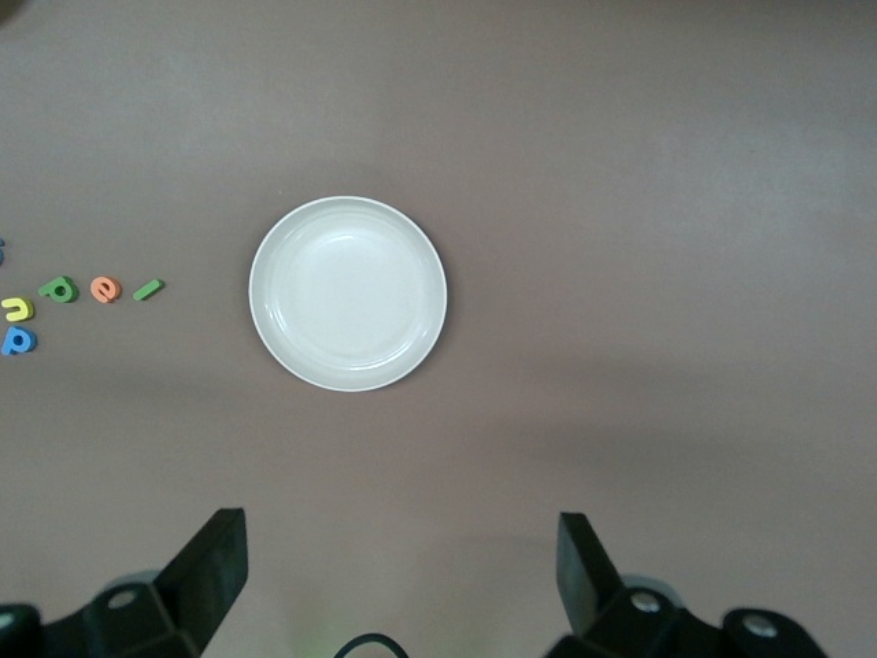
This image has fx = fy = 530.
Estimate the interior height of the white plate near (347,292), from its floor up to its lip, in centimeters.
Around 1.7 centimetres.
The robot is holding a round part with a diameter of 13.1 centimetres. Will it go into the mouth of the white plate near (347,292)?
Yes.
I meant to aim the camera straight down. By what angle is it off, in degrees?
Around 11°.
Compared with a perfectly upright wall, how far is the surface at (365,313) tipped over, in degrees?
Around 89°.
